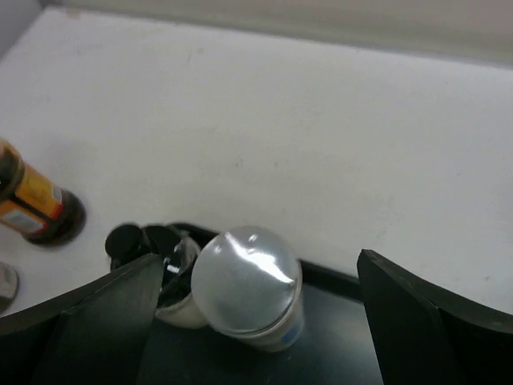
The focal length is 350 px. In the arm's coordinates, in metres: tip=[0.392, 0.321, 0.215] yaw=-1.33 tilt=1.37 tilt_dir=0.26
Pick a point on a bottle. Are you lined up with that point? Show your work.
Bottle: pixel (25, 200)
Spot straight below the gripper: (268, 283)
Gap right in the image: about -0.223 m
Gap up in the image: about 0.104 m
Image right, in the arm's axes = (cos(yaw), sin(yaw)) = (cos(-1.33), sin(-1.33)) = (0.238, -0.971)
Image up, in the arm's axes = (-sin(yaw), cos(yaw)) = (0.971, 0.238)
Move = gap right * image right + gap up * image up = -0.223 * (0.238, -0.971) + 0.104 * (0.971, 0.238) = (0.048, 0.241) m
New position = tip + move = (0.392, 0.321) + (0.048, 0.241) = (0.440, 0.562) m
Distance to move = sqrt(0.048^2 + 0.241^2) = 0.246 m
Lined up (within 0.02 m)? 0.246 >= 0.02, so no
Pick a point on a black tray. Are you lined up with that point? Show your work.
Black tray: pixel (203, 377)
Spot straight below the gripper: (268, 283)
Gap right in the image: about -0.076 m
Gap up in the image: about -0.033 m
Image right, in the arm's axes = (cos(yaw), sin(yaw)) = (cos(-1.33), sin(-1.33)) = (0.238, -0.971)
Image up, in the arm's axes = (-sin(yaw), cos(yaw)) = (0.971, 0.238)
Move = gap right * image right + gap up * image up = -0.076 * (0.238, -0.971) + (-0.033) * (0.971, 0.238) = (-0.050, 0.066) m
New position = tip + move = (0.392, 0.321) + (-0.050, 0.066) = (0.342, 0.387) m
Distance to move = sqrt((-0.050)^2 + 0.066^2) = 0.083 m
Lined up (within 0.02 m)? 0.083 >= 0.02, so no
